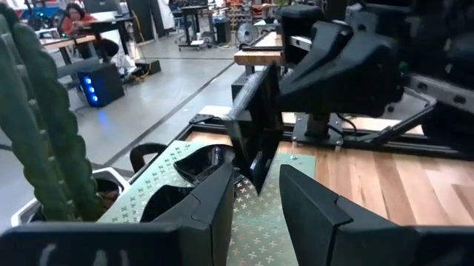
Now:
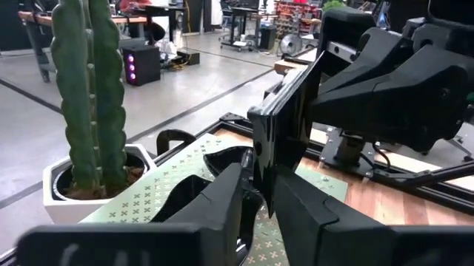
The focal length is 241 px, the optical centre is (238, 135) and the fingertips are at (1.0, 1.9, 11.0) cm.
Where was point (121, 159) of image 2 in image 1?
[92, 186]
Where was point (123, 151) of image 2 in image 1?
[92, 179]
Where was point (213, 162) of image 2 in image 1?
[185, 168]
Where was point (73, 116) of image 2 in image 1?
[28, 156]
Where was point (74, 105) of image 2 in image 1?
[26, 144]
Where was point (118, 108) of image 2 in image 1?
[75, 137]
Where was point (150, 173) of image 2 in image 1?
[125, 193]
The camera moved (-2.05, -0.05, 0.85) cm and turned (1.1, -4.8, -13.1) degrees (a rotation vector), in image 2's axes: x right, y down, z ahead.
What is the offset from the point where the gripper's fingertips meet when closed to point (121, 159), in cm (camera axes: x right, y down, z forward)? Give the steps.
Same point in image 1: (92, 186)
Lens distortion: small, but the shift is too small to rely on once the turn is undone
Estimated depth ≈ 31.4 cm
Right of the camera = (x − centre x) × depth / focal length = (121 − 238) × 31.4 / 241 = -15.2 cm
Down from the camera = (y − centre y) × depth / focal length = (159 − 135) × 31.4 / 241 = 3.1 cm
From the fingertips = (right, down, depth) − fingertips = (-15.2, 3.1, 31.4) − (1.0, 1.9, 11.0) = (-16.2, 1.2, 20.4) cm
Would closing now pinch that exact spot? no
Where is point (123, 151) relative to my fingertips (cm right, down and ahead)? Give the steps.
Same point in image 1: (92, 179)
Lens distortion: small, but the shift is too small to rely on once the turn is undone
Estimated depth ≈ 31.2 cm
Right of the camera ≈ -15.0 cm
Down from the camera ≈ 2.2 cm
From the fingertips = (right, down, depth) − fingertips = (-15.0, 2.2, 31.2) − (1.0, 1.9, 11.0) = (-16.0, 0.3, 20.2) cm
Would closing now pinch that exact spot? no
